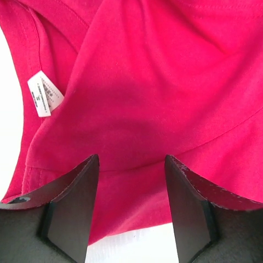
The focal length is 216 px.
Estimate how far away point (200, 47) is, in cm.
16.2
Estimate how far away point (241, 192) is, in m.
0.16
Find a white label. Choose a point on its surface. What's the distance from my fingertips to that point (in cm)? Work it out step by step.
Where the fingertips would meet: pixel (131, 159), depth: about 14.9 cm
White label: pixel (43, 93), depth: about 15.4 cm
Forward = object depth - fingertip depth = 15.4 - 14.9 = 0.5 cm
Right of the fingertips: about -6.4 cm
Down from the fingertips: about -4.7 cm
Straight-line distance = sqrt(forward^2 + right^2 + down^2) = sqrt(0.5^2 + (-6.4)^2 + (-4.7)^2) = 8.0 cm
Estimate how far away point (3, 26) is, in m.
0.17
